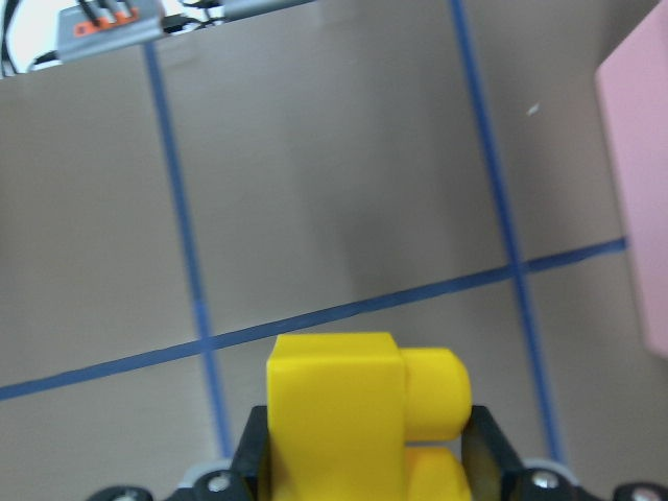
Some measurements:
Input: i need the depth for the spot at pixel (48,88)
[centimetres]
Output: ~36 cm.
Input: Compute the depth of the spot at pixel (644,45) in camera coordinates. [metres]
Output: ~0.31 m.
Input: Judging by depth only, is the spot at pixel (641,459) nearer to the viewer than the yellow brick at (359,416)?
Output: No.
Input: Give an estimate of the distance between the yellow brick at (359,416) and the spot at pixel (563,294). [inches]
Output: ~12 in.
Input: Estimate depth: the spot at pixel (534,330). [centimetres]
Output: ~38 cm.
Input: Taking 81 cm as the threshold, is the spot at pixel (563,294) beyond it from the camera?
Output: No.
